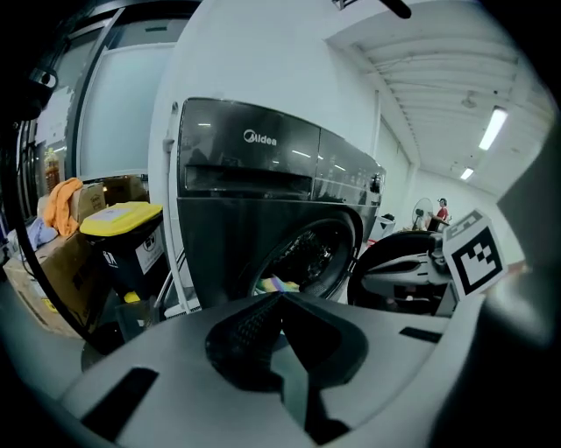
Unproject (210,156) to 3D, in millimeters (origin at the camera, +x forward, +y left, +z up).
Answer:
(138, 80, 85)

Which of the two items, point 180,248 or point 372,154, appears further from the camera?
point 372,154

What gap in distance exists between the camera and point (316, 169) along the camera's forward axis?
0.207 meters

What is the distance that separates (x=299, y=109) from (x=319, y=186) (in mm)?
1032

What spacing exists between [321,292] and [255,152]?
53.8 centimetres

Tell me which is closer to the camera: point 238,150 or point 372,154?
point 238,150

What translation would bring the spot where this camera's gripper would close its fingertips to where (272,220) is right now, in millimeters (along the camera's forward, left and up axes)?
(98, 16, 64)

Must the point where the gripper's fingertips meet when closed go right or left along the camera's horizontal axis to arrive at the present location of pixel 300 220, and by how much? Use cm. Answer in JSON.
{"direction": "right", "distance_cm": 3.3}

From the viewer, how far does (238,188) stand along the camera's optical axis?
6.64 inches

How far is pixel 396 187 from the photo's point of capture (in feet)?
9.264

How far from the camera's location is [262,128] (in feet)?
0.493

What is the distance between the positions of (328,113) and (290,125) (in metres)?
1.260

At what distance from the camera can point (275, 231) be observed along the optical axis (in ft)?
0.723

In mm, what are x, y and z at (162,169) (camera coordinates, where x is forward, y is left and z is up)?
(283, 319, 160)

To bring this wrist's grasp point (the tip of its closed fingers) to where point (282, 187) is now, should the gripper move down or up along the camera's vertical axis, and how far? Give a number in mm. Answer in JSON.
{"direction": "up", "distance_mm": 113}

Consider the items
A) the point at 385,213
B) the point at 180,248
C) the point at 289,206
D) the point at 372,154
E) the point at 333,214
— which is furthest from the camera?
the point at 385,213

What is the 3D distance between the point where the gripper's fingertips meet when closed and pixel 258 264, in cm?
13.8

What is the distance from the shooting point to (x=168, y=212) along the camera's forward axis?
33.2 centimetres

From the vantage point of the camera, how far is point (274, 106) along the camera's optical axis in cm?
73.7

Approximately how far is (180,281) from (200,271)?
1.195 ft

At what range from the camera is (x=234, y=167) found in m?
0.156

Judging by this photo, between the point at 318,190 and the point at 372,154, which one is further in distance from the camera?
the point at 372,154

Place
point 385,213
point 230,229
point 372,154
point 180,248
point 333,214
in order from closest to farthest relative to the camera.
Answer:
point 230,229
point 333,214
point 180,248
point 372,154
point 385,213

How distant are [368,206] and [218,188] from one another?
401 mm

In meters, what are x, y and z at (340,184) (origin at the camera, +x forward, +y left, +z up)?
(0.246, -0.128, 0.086)

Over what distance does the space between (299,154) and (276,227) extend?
121mm

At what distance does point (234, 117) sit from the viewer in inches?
5.18
